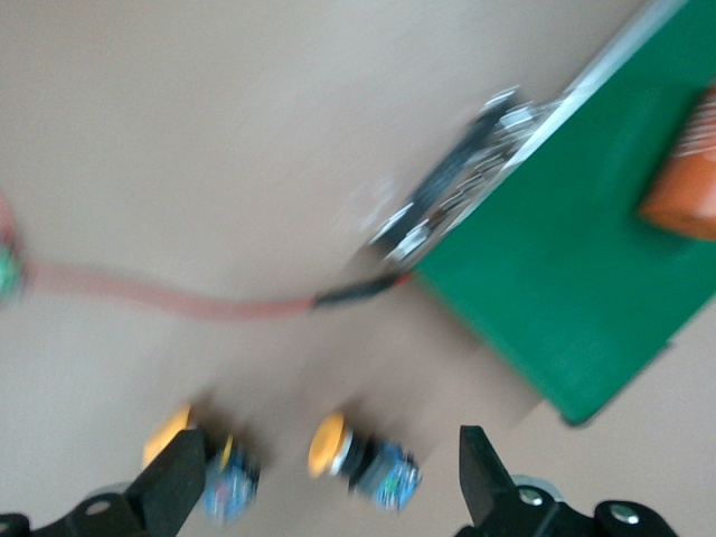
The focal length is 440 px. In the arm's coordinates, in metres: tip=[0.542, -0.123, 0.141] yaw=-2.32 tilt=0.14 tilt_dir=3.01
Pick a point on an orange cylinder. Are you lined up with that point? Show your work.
Orange cylinder: pixel (679, 204)
Going straight down, the gripper lands at: (329, 318)
Gap right in the image ≈ 0.190 m
Gap up in the image ≈ 0.081 m
Image right, in the arm's axes = (cos(yaw), sin(yaw)) = (cos(-2.32), sin(-2.32)) = (-0.681, -0.732)
Image up, in the arm's axes = (-sin(yaw), cos(yaw)) = (0.732, -0.681)
Move = gap right × image right + gap up × image up = 0.190 × (-0.681, -0.732) + 0.081 × (0.732, -0.681) = (-0.070, -0.194) m
New position = tip + move = (0.542, -0.123) + (-0.070, -0.194) = (0.472, -0.317) m
Distance to move = √((-0.070)² + (-0.194)²) = 0.206 m
Lined up (within 0.02 m)? 0.206 ≥ 0.02, so no
